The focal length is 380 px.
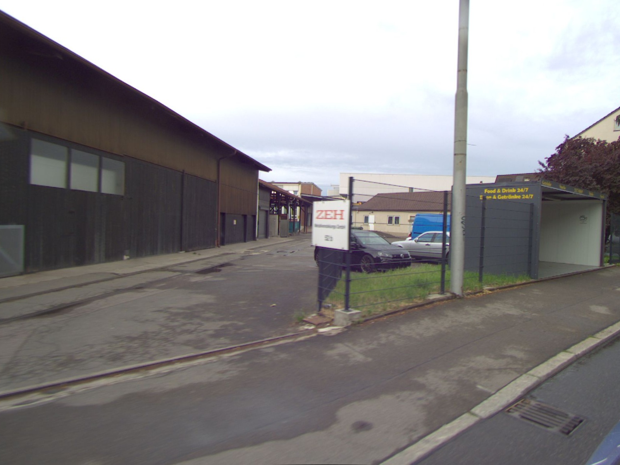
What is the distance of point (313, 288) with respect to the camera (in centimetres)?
958

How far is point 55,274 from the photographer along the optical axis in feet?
35.9

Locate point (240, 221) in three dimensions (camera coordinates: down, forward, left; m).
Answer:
(-0.78, 29.25, 5.20)

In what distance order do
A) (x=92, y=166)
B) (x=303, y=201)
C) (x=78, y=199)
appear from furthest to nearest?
(x=303, y=201), (x=92, y=166), (x=78, y=199)

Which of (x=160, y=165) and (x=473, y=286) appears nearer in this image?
(x=473, y=286)

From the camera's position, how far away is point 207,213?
22314mm

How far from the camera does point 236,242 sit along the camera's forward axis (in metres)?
28.2

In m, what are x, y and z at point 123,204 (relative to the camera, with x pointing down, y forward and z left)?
(-1.05, 14.85, 7.06)

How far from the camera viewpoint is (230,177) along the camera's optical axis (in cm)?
2608

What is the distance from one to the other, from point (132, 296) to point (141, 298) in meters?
0.53

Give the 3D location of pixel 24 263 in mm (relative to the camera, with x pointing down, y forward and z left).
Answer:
(802, 10743, 7706)

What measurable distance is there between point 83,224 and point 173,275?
350 cm

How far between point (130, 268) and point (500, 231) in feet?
37.9

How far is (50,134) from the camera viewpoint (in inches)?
448

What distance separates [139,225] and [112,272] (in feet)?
14.0

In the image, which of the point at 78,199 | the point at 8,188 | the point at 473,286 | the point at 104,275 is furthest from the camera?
the point at 78,199

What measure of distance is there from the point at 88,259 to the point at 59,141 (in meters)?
3.72

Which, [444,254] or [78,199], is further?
[78,199]

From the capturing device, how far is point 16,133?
1022cm

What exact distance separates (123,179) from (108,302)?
8164 millimetres

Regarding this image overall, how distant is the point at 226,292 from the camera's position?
8.91 metres

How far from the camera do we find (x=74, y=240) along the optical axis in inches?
491

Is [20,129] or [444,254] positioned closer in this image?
[444,254]
